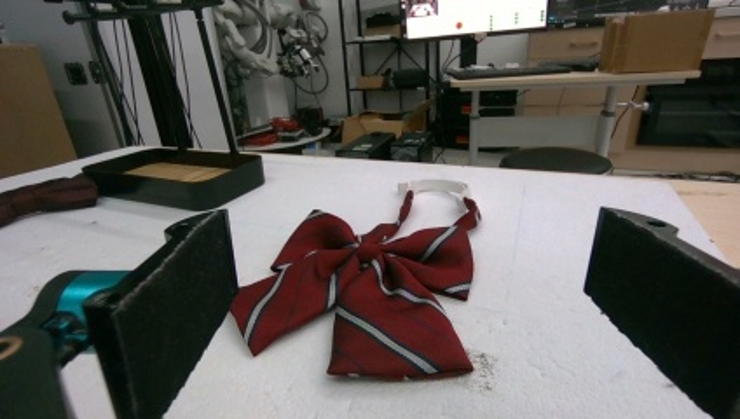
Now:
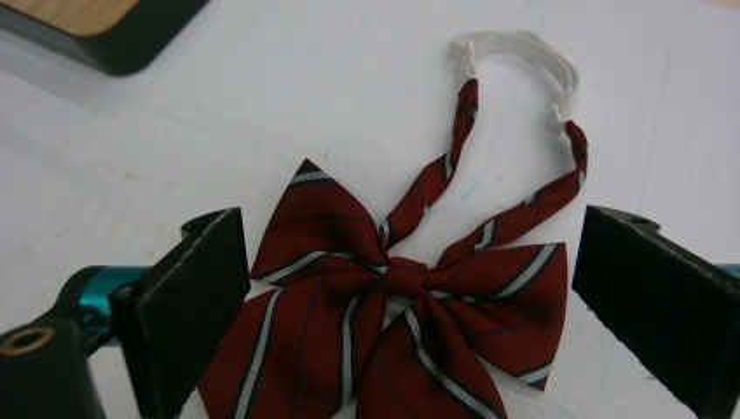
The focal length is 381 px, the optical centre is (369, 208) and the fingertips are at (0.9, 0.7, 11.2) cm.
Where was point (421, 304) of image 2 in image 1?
[381, 259]
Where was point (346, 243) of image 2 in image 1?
[335, 241]
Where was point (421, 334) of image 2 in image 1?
[382, 272]
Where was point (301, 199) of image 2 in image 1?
[308, 226]
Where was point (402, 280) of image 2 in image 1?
[367, 248]
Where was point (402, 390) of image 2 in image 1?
[369, 295]
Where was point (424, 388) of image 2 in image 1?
[384, 295]
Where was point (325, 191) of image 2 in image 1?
[323, 218]
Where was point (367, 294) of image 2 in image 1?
[347, 260]
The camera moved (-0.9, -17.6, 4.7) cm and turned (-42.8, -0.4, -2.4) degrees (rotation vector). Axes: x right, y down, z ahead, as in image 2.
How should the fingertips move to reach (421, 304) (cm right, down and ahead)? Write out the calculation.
In image 1: (381, 259)
Lens distortion: small
With the camera's turn undone = (381, 259) rotated by (42.8, 0.4, 2.4) degrees = (391, -60)
Disparity in y = -60 - 304 = -364 px
Pixels from centre = -60 - 208 = -268 px
Depth = (focal length * move down - pixels from centre * move ahead) / disparity = (381 * (-17.6) - (-268) * 4.7) / (-364) = (-6705.6 - (-1259.6)) / (-364) = -5446 / (-364) = 15.0 cm
Right of the camera = (x - centre x) * depth / focal length = (421 - 369) * 15.0 / 381 = 2.0 cm
Down from the camera = (y - centre y) * depth / focal length = (304 - 208) * 15.0 / 381 = 3.8 cm
From the fingertips = (right, down, depth) - fingertips = (2.0, 3.8, 15.0) - (0.9, 0.7, 11.2) = (1.1, 3.1, 3.8) cm
Between the fingers? no
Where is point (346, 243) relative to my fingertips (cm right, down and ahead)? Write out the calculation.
In image 1: (335, 241)
Lens distortion: small
With the camera's turn undone = (335, 241) rotated by (42.8, 0.4, 2.4) degrees = (335, -90)
Disparity in y = -90 - 243 = -333 px
Pixels from centre = -90 - 208 = -298 px
Depth = (focal length * move down - pixels from centre * move ahead) / disparity = (381 * (-17.6) - (-298) * 4.7) / (-333) = (-6705.6 - (-1400.6)) / (-333) = -5305 / (-333) = 15.9 cm
Right of the camera = (x - centre x) * depth / focal length = (346 - 369) * 15.9 / 381 = -1.0 cm
Down from the camera = (y - centre y) * depth / focal length = (243 - 208) * 15.9 / 381 = 1.5 cm
From the fingertips = (right, down, depth) - fingertips = (-1.0, 1.5, 15.9) - (0.9, 0.7, 11.2) = (-1.9, 0.8, 4.7) cm
Between the fingers? no
